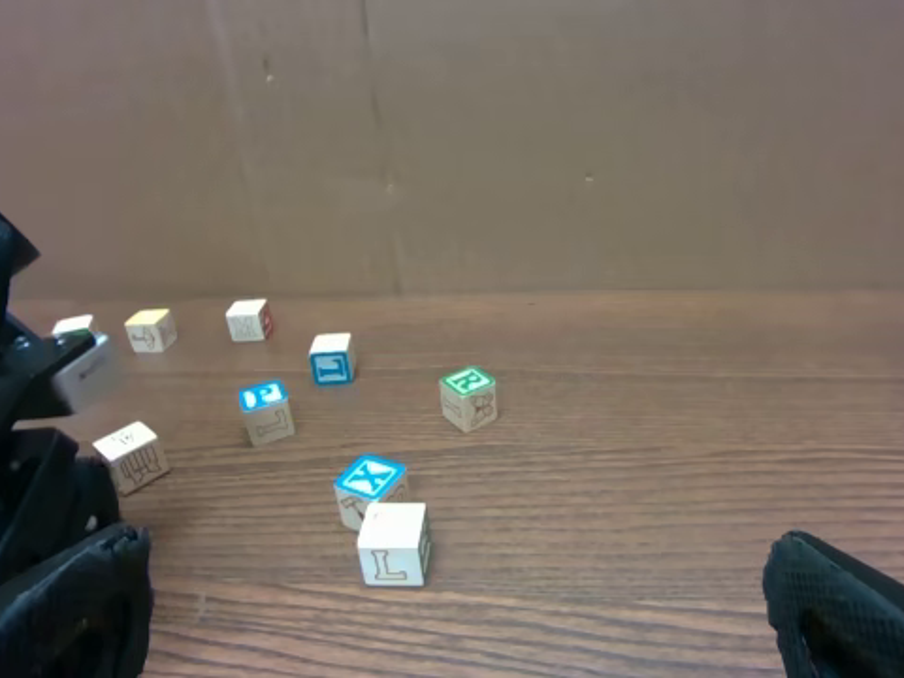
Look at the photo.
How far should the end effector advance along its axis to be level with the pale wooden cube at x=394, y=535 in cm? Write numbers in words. sixteen centimetres
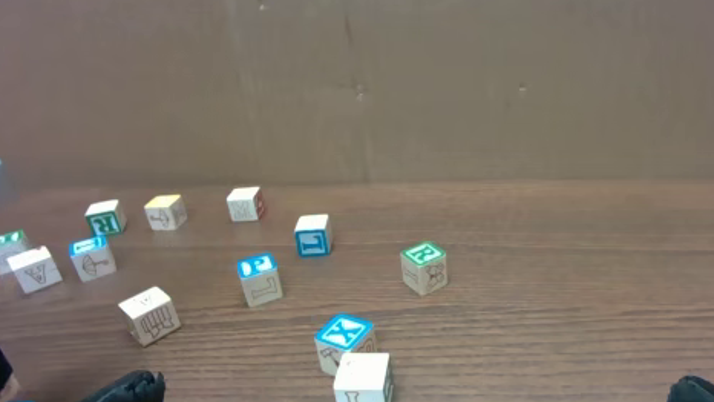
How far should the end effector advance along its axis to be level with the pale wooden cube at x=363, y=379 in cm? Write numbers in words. sixteen centimetres
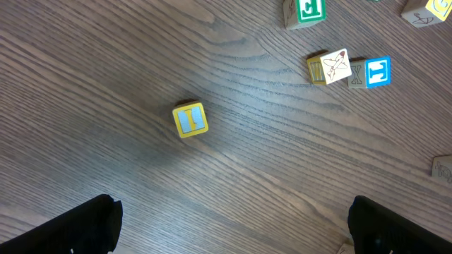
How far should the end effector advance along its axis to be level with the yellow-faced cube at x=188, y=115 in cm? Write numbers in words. fourteen centimetres
